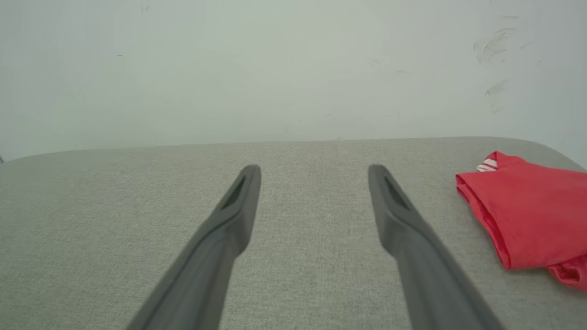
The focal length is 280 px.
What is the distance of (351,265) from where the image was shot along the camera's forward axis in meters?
0.234

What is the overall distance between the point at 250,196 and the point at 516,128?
72.6 cm

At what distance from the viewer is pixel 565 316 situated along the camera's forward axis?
175mm

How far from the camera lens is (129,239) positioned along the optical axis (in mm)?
301

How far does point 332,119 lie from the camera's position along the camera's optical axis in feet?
2.133

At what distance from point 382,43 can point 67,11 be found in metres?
0.736

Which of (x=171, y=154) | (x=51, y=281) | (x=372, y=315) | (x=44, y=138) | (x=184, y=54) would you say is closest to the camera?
(x=372, y=315)

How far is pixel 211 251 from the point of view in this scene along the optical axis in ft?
0.239

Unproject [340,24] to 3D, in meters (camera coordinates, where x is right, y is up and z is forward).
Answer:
(0.097, 0.295, 0.550)

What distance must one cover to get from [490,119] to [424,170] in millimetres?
384

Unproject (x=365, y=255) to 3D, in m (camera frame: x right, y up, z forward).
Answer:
(0.064, -0.081, 0.241)

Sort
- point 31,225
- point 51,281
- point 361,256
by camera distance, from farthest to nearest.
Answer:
point 31,225, point 51,281, point 361,256

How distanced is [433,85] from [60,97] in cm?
96.9

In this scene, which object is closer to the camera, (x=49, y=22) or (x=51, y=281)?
(x=51, y=281)

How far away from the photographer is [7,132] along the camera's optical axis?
87.0 cm

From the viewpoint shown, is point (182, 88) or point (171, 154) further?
point (182, 88)

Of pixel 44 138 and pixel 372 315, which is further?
pixel 44 138

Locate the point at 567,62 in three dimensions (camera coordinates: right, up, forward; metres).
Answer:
(0.569, 0.214, 0.499)

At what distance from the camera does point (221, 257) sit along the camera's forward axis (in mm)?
73

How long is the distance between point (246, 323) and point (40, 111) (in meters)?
0.955

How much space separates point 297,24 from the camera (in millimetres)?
565

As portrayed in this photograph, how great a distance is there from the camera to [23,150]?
2.936 feet

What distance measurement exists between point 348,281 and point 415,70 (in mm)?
505
